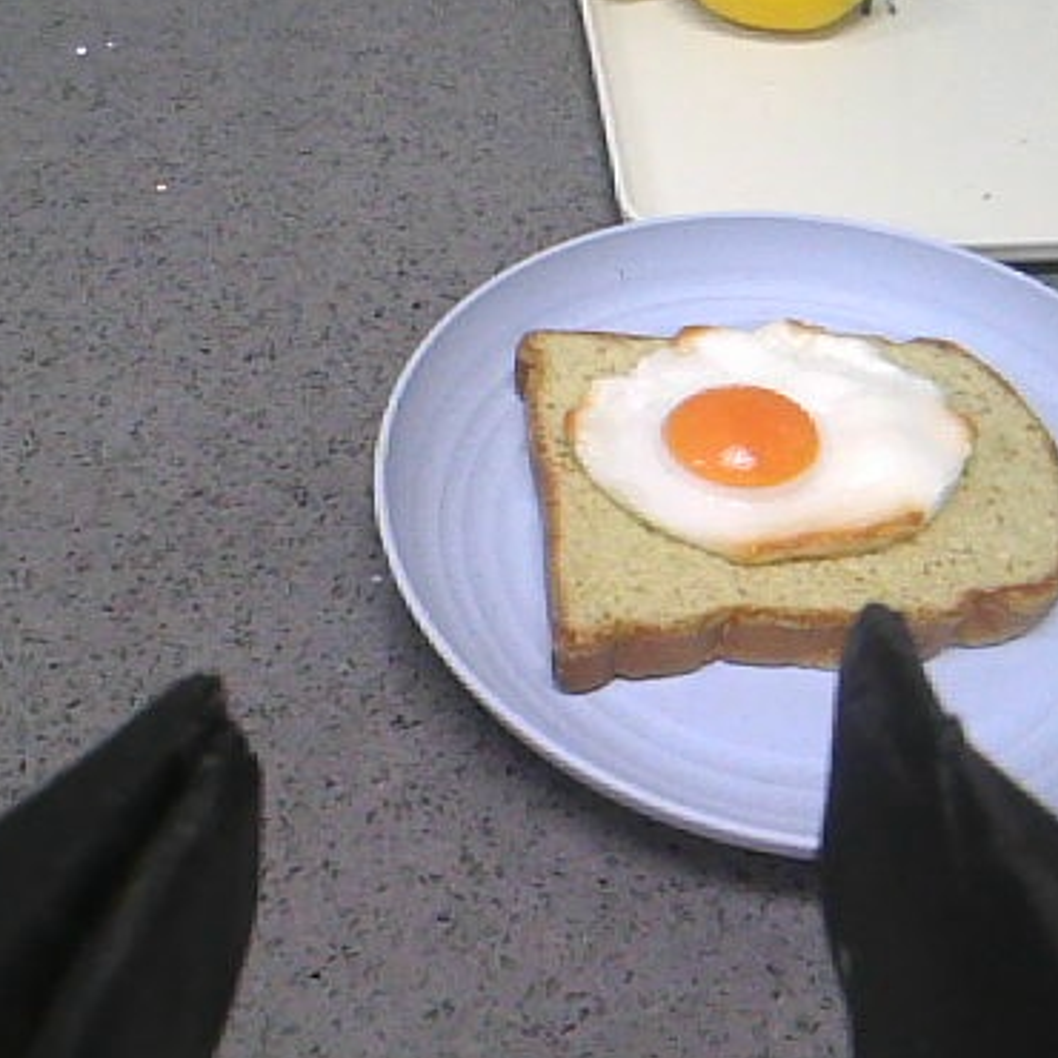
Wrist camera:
<question>Is the width of the fried egg at pixel (770, 444) smaller than 240mm?</question>
<answer>yep</answer>
<question>To be horizontally centred in the wrist-camera photo, does the fried egg at pixel (770, 444) need to move right or left?</question>
<answer>left</answer>
